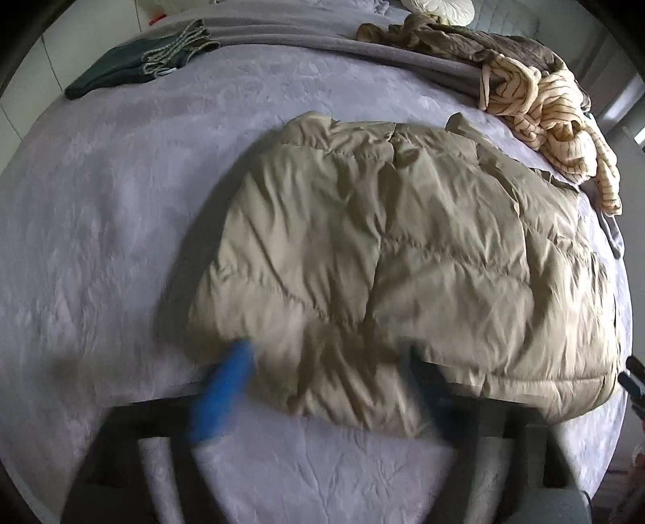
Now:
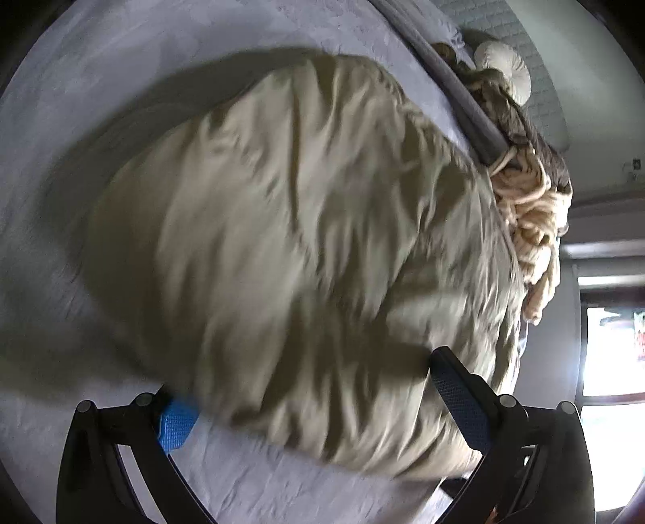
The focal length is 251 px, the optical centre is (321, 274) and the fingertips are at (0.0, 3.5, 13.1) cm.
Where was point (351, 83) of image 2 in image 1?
[278, 173]
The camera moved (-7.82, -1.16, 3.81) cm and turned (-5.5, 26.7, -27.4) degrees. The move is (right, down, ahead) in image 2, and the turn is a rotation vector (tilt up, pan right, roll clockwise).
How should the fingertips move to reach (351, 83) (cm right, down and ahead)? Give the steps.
Match in image 1: (278, 173)
Lens distortion: large, but it has little effect on this depth
Corrected for the turn = (278, 173) rotated by (5.5, -26.7, 27.4) degrees = (212, 83)
Parallax in x = 212 - 351 = -139 px
Pixels from centre = 212 - 321 = -109 px
Depth = (focal length · move right - pixels from centre · move ahead) / parallax = (251 · (-7.82) - (-109) · 3.81) / (-139) = (-1962.82 - (-415.29)) / (-139) = -1547.53 / (-139) = 11.1 cm
Right of the camera ≈ 1.7 cm
Down from the camera ≈ -10.9 cm
From the fingertips = (right, down, depth) - fingertips = (1.7, -10.9, 11.1) - (0.0, 3.5, 13.1) = (1.7, -14.4, -2.0) cm
Is that point where the fingertips would close? no
